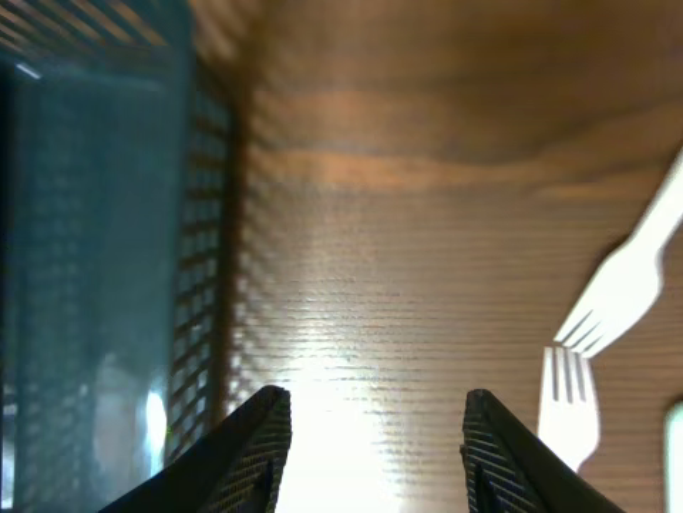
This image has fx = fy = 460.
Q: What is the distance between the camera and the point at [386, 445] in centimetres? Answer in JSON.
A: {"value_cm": 22.6}
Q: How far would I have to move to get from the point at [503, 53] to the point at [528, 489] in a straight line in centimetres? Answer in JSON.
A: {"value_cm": 19.0}
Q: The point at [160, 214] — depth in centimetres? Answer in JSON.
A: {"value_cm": 22.1}
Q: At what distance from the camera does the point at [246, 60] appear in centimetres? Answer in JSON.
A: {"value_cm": 21.2}
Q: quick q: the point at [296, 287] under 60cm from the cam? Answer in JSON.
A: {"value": true}
